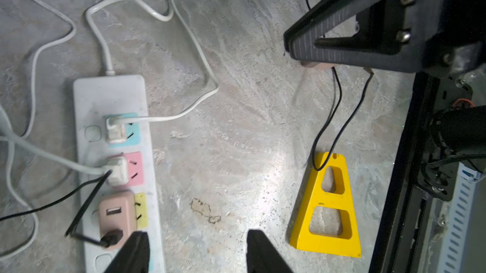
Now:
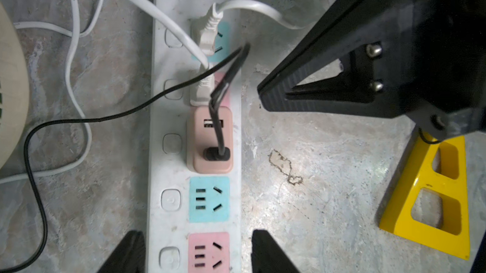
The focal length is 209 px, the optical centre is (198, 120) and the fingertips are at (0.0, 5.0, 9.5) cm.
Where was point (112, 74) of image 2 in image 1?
[51, 164]
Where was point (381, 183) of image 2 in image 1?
[288, 207]
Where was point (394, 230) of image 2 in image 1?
[297, 246]
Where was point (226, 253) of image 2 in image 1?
out of view
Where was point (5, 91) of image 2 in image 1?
out of view
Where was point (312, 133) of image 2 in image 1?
[224, 177]
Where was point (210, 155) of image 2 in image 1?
[104, 242]
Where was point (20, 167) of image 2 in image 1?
out of view
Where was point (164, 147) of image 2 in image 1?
[93, 222]
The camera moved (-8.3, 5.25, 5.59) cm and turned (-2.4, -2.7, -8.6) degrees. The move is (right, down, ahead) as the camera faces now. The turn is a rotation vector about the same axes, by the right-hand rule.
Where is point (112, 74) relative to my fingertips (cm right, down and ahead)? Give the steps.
In image 1: (51, 164)
Lens distortion: small, but non-square pixels can throw off triangulation
Depth ≈ 19.4 cm
Right of the camera ≈ -8.0 cm
Down from the camera ≈ -4.1 cm
Offset = (right, down, depth) - fingertips = (-8.0, -4.1, 19.4) - (0.0, 5.0, 9.5) = (-8.0, -9.1, 9.9) cm
Between the fingers? no
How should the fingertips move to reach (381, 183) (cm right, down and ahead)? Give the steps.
In image 1: (288, 207)
Lens distortion: small
With the camera's turn undone = (288, 207) rotated by (2.4, 2.7, 8.6) degrees = (285, 212)
Shift in x = 285 - 381 = -96 px
Pixels from centre = 285 - 198 = 87 px
Depth = (focal length * move right - pixels from centre * move ahead) / shift = (209 * (-8.3) - 87 * 5.59) / (-96) = (-1734.7 - 486.33) / (-96) = -2221.03 / (-96) = 23.1 cm
Right of the camera ≈ 20.4 cm
Down from the camera ≈ 6.5 cm
Offset = (right, down, depth) - fingertips = (20.4, 6.5, 23.1) - (0.0, 5.0, 9.5) = (20.4, 1.5, 13.6) cm
Between the fingers? no
